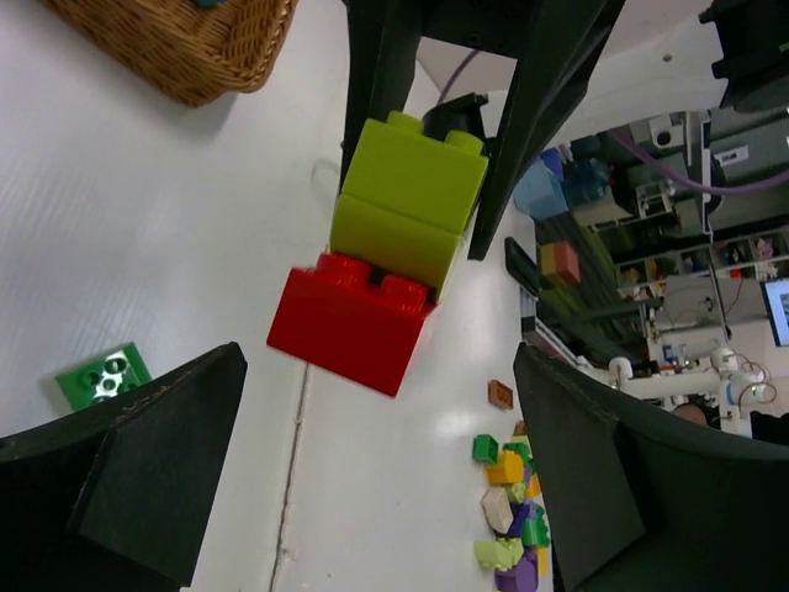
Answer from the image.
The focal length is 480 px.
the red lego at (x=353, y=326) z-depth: 4.1 inches
